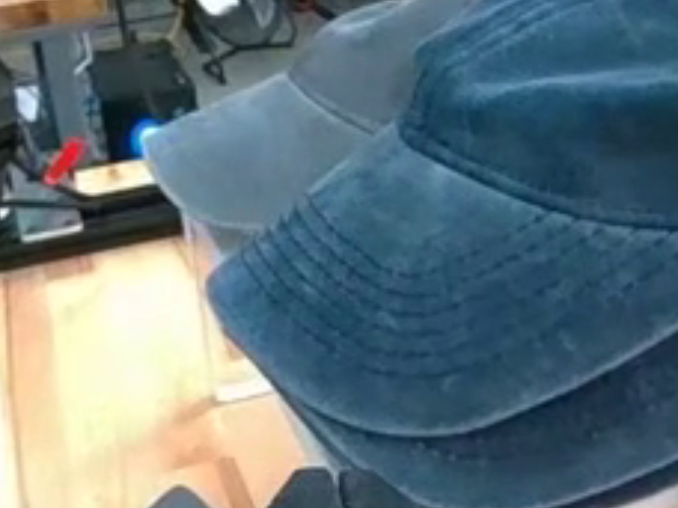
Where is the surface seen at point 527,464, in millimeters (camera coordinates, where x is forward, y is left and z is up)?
(249, -48, -55)

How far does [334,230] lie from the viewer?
0.878ft

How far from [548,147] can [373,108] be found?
0.082 metres

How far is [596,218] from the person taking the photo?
0.253m

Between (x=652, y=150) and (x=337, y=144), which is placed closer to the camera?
(x=652, y=150)

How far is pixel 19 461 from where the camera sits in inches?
21.64

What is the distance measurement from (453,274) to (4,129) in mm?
572

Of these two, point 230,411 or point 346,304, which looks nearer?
point 346,304

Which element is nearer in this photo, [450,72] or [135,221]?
[450,72]

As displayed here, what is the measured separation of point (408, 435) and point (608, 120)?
9.1 cm

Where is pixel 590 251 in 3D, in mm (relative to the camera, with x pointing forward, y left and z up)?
(250, -63, 0)

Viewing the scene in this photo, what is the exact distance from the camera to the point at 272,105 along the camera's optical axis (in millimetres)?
343

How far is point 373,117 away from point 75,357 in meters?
0.397

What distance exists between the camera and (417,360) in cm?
24.5

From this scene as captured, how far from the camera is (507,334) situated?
0.246 m

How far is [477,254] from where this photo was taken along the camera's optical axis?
0.254m

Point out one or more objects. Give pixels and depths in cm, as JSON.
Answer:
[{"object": "blue cap", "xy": [652, 155], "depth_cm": 24.6}]

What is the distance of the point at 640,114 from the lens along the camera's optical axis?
0.242m
